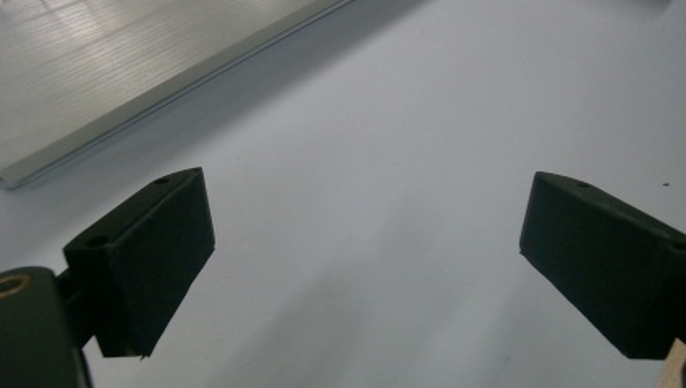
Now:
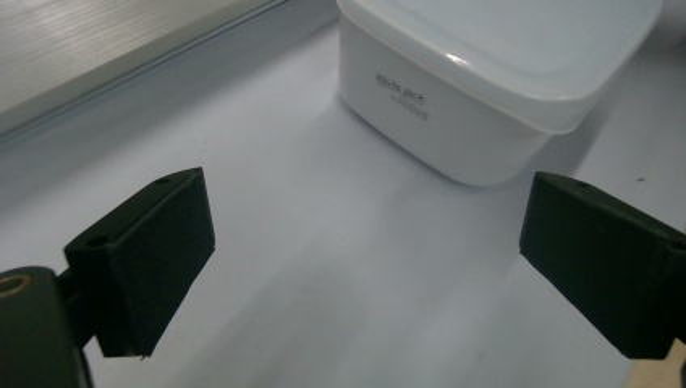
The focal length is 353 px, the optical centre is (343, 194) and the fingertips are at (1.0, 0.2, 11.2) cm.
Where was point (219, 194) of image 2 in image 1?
[250, 206]
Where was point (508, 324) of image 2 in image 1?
[526, 327]
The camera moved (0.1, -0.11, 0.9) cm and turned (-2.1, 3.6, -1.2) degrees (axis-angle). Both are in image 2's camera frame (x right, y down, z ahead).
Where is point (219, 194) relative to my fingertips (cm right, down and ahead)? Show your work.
In image 1: (250, 206)
Lens distortion: small
Corrected for the turn = (250, 206) rotated by (2.1, -3.6, 1.2) degrees = (226, 191)
Shift in x = 226 - 219 = 7 px, too small to triangulate
Depth by eye ≈ 15.8 cm
Right of the camera = (x - centre x) * depth / focal length = (219 - 343) * 15.8 / 353 = -5.6 cm
Down from the camera = (y - centre y) * depth / focal length = (194 - 194) * 15.8 / 353 = 0.0 cm
Offset = (right, down, depth) - fingertips = (-5.6, 0.0, 15.8) - (1.0, 0.2, 11.2) = (-6.6, -0.2, 4.6) cm
Between the fingers? no
